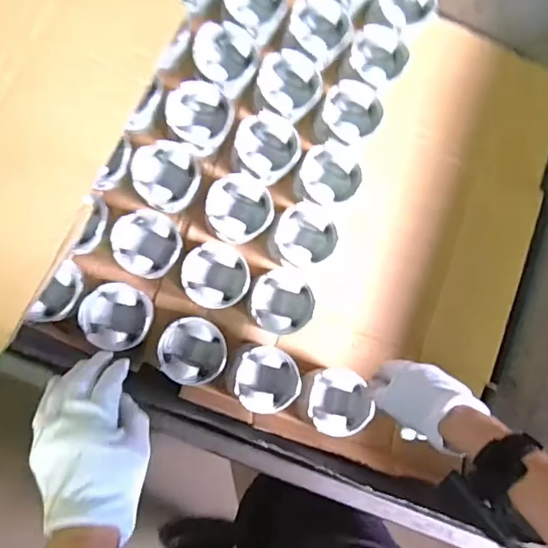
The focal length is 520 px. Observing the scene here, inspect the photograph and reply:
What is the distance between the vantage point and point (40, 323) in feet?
2.33

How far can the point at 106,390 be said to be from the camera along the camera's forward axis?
462mm

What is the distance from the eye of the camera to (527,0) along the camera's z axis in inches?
32.37

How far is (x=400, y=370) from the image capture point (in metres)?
0.58

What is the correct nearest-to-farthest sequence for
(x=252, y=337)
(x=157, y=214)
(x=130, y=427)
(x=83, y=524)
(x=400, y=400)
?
(x=83, y=524)
(x=130, y=427)
(x=400, y=400)
(x=157, y=214)
(x=252, y=337)

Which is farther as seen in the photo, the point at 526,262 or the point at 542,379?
the point at 526,262

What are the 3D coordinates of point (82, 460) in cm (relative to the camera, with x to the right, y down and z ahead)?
(-15.7, 15.2, 42.5)

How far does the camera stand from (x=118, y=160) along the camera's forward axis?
0.73m

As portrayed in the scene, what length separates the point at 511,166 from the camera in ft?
2.96

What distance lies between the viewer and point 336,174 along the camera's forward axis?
0.80 m

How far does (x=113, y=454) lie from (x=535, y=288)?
689 millimetres

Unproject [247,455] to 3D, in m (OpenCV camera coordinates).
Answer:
(-0.029, 0.190, 0.556)

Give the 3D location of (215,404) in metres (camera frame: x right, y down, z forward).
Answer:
(-0.088, 0.191, 0.774)

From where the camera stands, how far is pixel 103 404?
17.70 inches

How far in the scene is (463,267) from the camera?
86.7 centimetres

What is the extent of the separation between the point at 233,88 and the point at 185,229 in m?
0.22

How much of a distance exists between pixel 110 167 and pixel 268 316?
1.013ft

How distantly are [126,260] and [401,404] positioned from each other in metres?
0.40

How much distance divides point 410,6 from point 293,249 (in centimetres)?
44.2

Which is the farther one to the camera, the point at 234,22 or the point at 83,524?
the point at 234,22

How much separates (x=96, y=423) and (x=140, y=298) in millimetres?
301

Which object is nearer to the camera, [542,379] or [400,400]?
[400,400]

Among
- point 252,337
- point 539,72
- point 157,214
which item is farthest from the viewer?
point 539,72
